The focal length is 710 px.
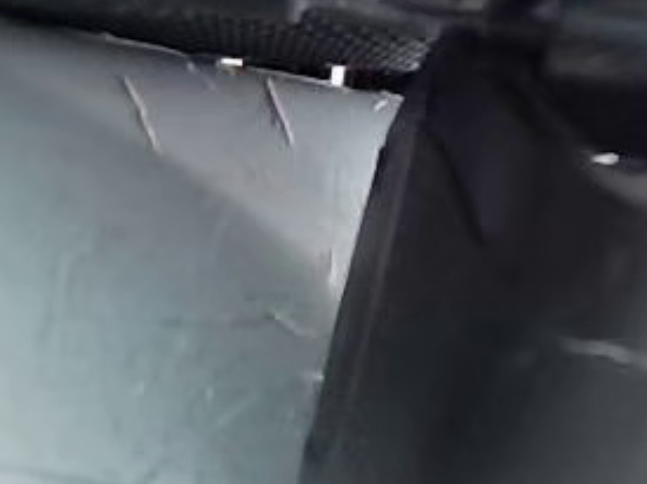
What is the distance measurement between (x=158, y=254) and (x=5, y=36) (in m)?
0.031

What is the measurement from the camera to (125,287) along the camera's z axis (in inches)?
3.32

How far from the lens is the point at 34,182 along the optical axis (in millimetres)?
81

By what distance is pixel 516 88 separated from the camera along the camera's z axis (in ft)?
0.173

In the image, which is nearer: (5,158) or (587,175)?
(587,175)

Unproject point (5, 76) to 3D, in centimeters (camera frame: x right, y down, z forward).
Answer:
(-3.7, -1.9, 8.0)

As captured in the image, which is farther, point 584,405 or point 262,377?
point 262,377

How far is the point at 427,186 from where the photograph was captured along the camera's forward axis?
0.059 m

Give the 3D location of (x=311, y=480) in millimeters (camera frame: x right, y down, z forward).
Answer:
(-1, 27, 81)

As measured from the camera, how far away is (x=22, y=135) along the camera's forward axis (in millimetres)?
81

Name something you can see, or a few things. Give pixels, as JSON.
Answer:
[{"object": "cup", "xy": [81, 320]}]

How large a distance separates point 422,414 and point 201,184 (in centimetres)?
3.9

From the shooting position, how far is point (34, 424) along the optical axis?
84 millimetres

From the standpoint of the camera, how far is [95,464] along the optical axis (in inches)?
3.40

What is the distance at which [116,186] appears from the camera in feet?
0.273
